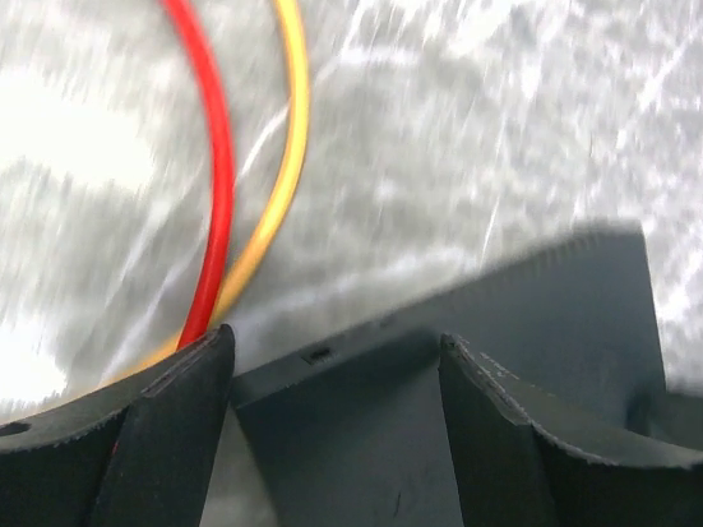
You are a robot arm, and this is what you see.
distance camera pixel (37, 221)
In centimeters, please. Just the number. 13.1
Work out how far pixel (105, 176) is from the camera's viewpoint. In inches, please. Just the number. 5.4
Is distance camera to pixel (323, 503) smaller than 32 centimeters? Yes.
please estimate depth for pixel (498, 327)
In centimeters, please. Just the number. 16.1
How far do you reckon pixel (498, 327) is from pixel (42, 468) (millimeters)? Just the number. 132
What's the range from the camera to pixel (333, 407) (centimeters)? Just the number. 14.1
